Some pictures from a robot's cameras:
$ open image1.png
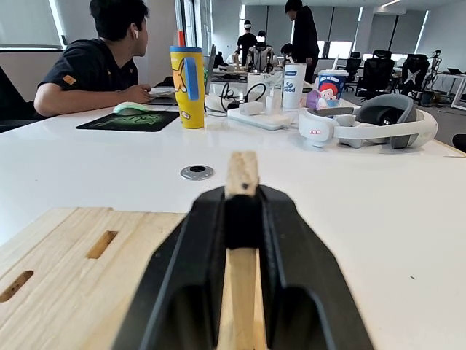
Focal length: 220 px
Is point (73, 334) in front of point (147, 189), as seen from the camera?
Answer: yes
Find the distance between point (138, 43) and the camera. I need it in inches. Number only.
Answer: 39.4
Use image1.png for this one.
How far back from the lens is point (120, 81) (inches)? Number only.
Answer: 40.5
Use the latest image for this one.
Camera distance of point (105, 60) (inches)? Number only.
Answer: 36.6
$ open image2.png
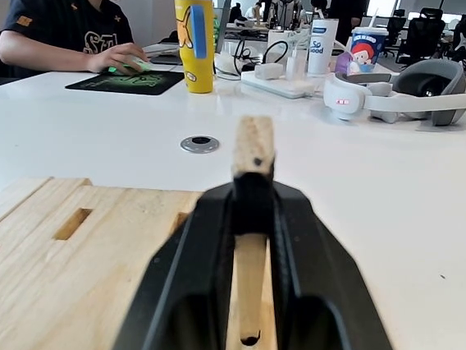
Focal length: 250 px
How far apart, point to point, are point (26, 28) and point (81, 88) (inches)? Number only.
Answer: 16.9
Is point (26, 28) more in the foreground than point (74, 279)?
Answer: no
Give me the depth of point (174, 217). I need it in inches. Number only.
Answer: 7.7
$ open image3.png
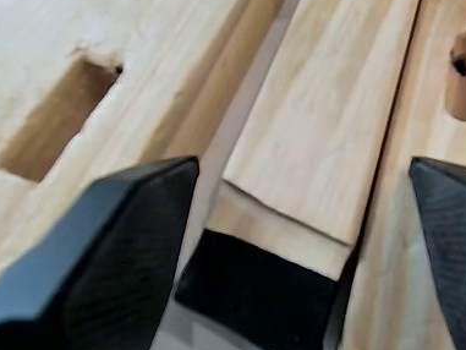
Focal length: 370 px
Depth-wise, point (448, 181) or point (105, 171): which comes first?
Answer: point (448, 181)
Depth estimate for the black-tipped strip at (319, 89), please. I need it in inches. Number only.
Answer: 4.0
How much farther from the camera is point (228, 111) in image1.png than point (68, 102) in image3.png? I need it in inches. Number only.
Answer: 26.1
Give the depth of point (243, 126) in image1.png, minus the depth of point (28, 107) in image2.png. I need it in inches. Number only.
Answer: 8.8
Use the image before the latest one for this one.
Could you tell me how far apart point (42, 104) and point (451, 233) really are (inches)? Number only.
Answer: 24.8
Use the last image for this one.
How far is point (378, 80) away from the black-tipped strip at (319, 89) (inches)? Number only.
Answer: 0.7
